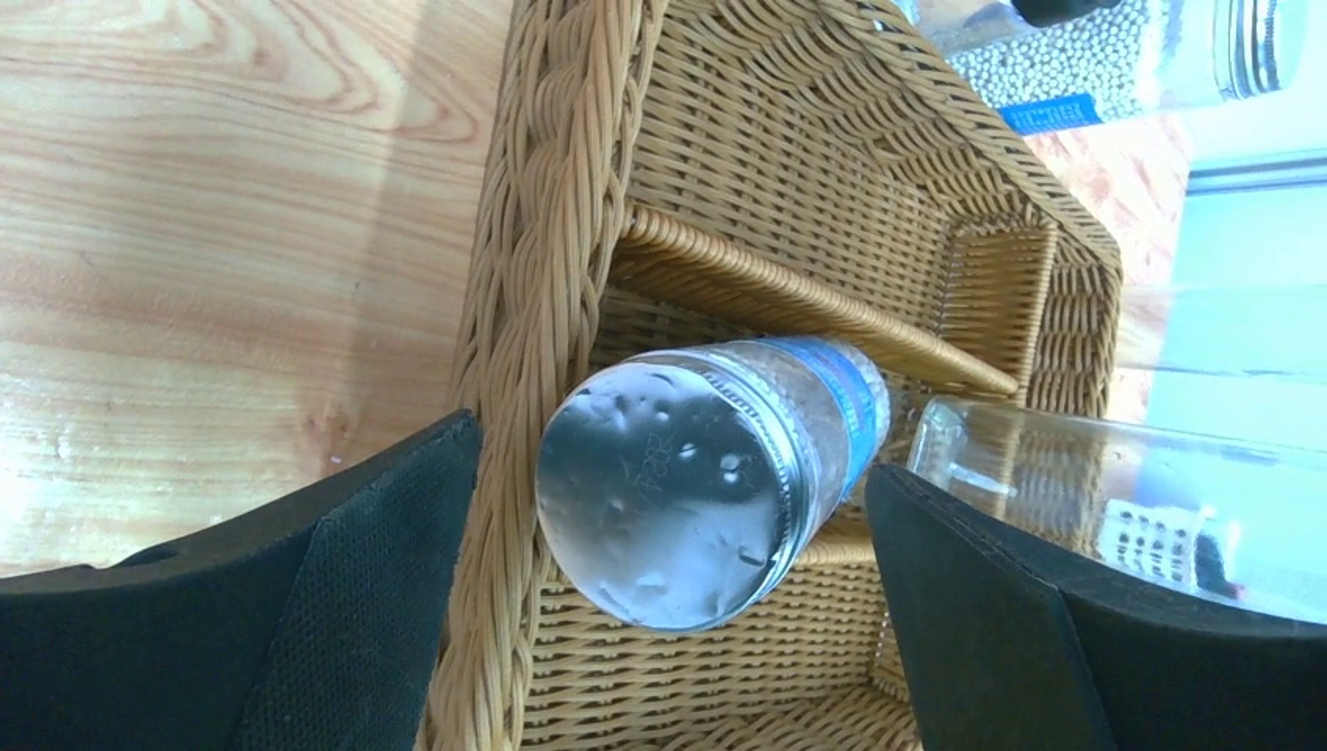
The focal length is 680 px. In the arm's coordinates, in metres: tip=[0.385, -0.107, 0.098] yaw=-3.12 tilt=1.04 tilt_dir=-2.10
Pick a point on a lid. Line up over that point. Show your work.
Lid: at (665, 477)
Where the gripper would land: (672, 466)
Offset right in the image ≈ -0.013 m
Offset up in the image ≈ 0.001 m
Image right, in the arm's axes = (cos(yaw), sin(yaw)) = (cos(-3.12), sin(-3.12)) = (-1.000, -0.022)
Image up, in the arm's axes = (-sin(yaw), cos(yaw)) = (0.022, -1.000)
Move = offset right * image right + offset up * image up = -0.013 * (-1.000, -0.022) + 0.001 * (0.022, -1.000) = (0.013, -0.001) m
Goal = tip + move = (0.385, -0.107) + (0.013, -0.001) = (0.398, -0.108) m
Length of the move = sqrt(0.013^2 + (-0.001)^2) = 0.013 m
Lined up to begin with (within 0.02 m)? 0.013 < 0.02, so yes
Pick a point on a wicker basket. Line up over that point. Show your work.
Wicker basket: at (762, 179)
Where the gripper would land: (672, 466)
Offset right in the image ≈ 0.110 m
Offset up in the image ≈ 0.095 m
Image right, in the arm's axes = (cos(yaw), sin(yaw)) = (cos(-3.12), sin(-3.12)) = (-1.000, -0.022)
Image up, in the arm's axes = (-sin(yaw), cos(yaw)) = (0.022, -1.000)
Move = offset right * image right + offset up * image up = 0.110 * (-1.000, -0.022) + 0.095 * (0.022, -1.000) = (-0.108, -0.097) m
Goal = tip + move = (0.385, -0.107) + (-0.108, -0.097) = (0.277, -0.204) m
Length of the move = sqrt((-0.108)^2 + (-0.097)^2) = 0.145 m
Lined up to begin with (within 0.02 m)? 0.145 >= 0.02, so no
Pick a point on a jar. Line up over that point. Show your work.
Jar: at (1154, 55)
Where the gripper would land: (672, 466)
Offset right in the image ≈ 0.209 m
Offset up in the image ≈ 0.142 m
Image right, in the arm's axes = (cos(yaw), sin(yaw)) = (cos(-3.12), sin(-3.12)) = (-1.000, -0.022)
Image up, in the arm's axes = (-sin(yaw), cos(yaw)) = (0.022, -1.000)
Move = offset right * image right + offset up * image up = 0.209 * (-1.000, -0.022) + 0.142 * (0.022, -1.000) = (-0.206, -0.147) m
Goal = tip + move = (0.385, -0.107) + (-0.206, -0.147) = (0.179, -0.254) m
Length of the move = sqrt((-0.206)^2 + (-0.147)^2) = 0.253 m
Lined up to begin with (within 0.02 m)? 0.253 >= 0.02, so no
